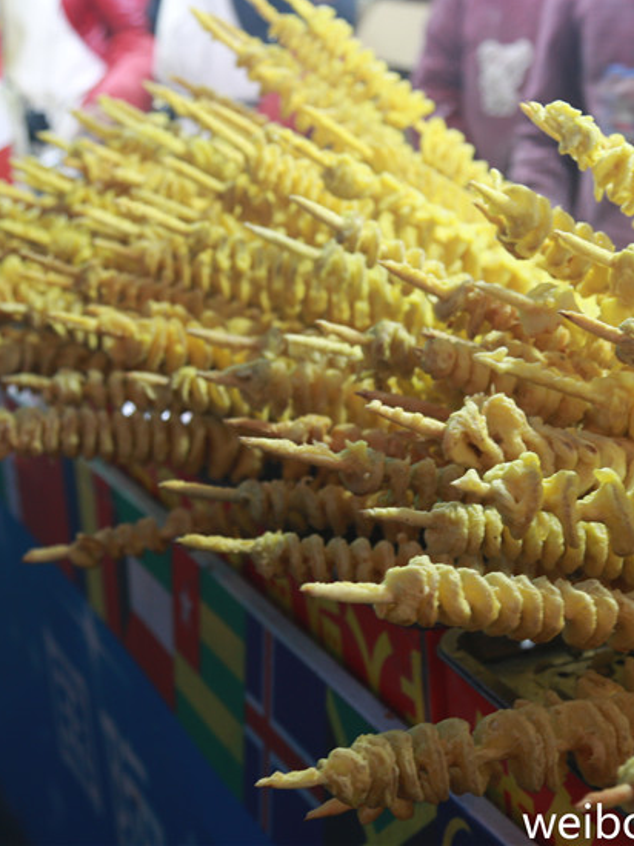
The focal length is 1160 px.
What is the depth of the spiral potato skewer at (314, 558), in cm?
71.9
